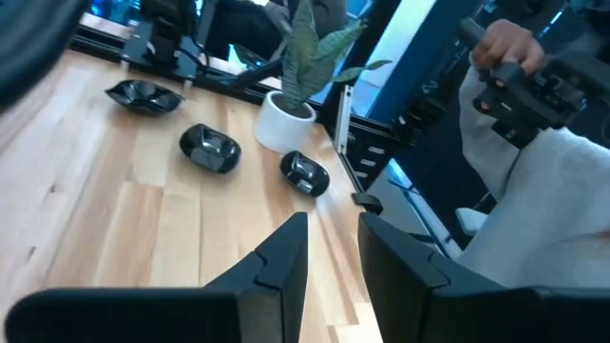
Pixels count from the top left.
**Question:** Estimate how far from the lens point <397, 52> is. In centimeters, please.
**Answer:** 319.7 cm.

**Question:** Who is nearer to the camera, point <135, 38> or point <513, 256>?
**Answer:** Point <513, 256>.

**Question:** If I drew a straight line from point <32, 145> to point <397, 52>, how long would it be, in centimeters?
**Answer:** 335.5 cm.

